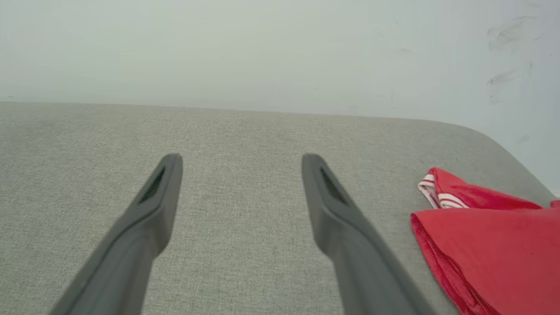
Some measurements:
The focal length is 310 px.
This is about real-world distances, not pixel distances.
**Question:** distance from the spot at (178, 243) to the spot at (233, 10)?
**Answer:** I'd say 47.6 centimeters.

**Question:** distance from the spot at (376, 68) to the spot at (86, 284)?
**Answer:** I'd say 67.1 centimeters.

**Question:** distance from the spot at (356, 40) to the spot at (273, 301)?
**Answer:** I'd say 52.8 centimeters.

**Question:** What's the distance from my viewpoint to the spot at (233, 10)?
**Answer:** Somewhere near 58.4 centimeters.

